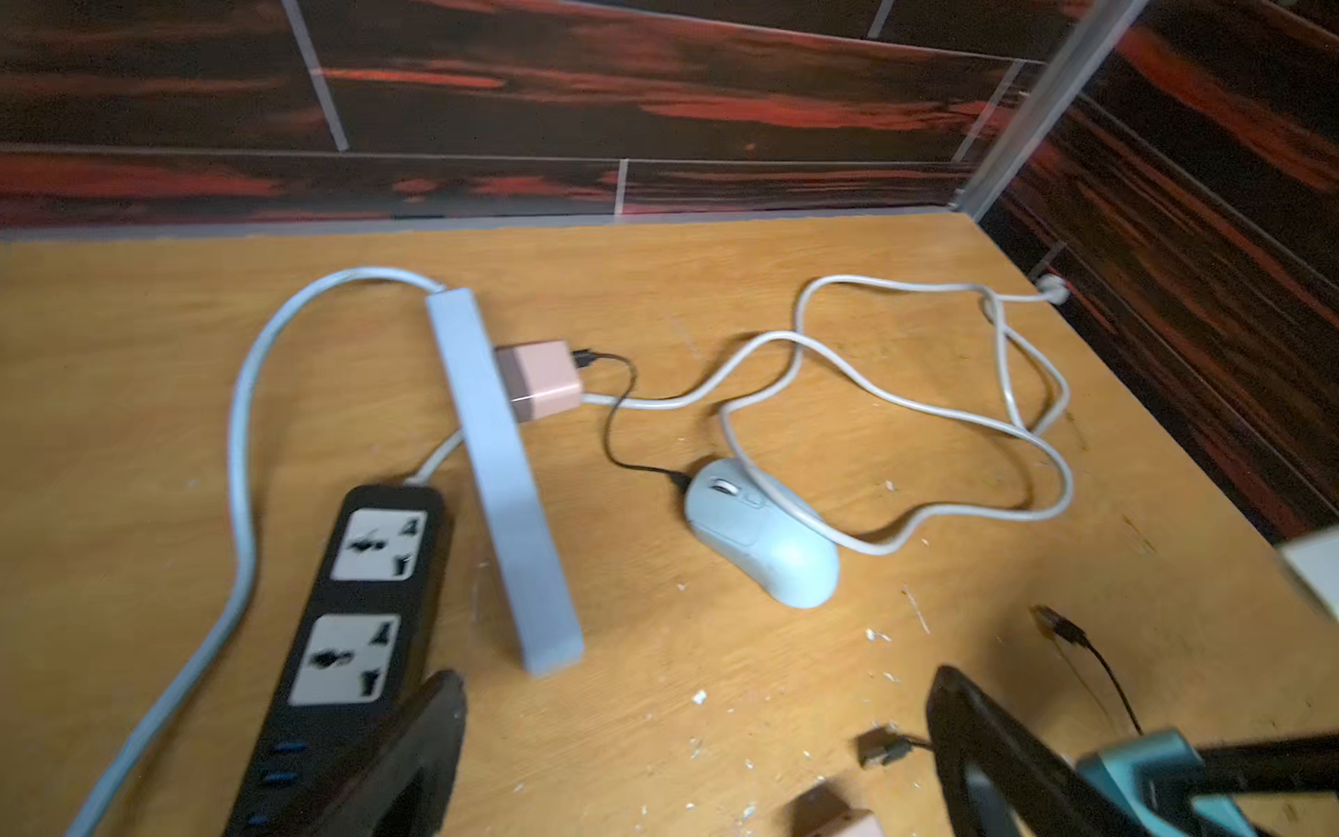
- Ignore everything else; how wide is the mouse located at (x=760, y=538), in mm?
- 42 millimetres
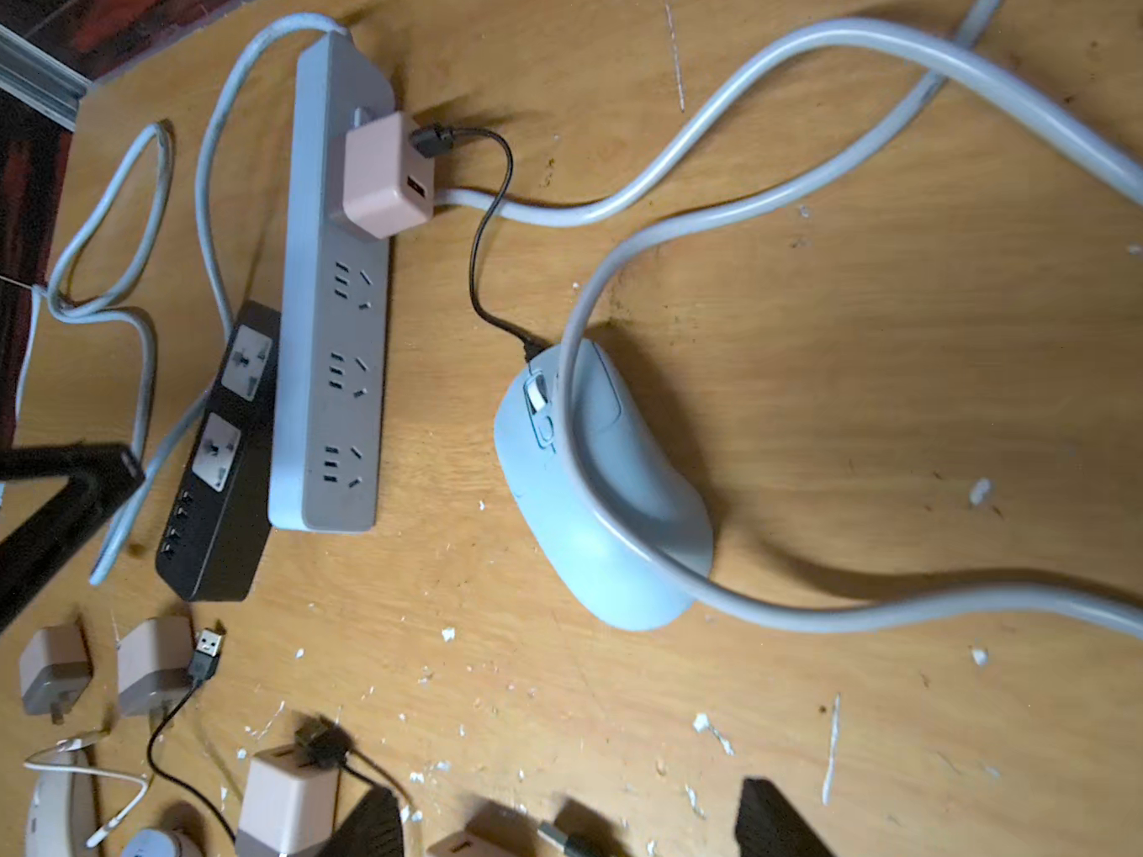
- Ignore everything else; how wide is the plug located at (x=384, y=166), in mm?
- 41 millimetres
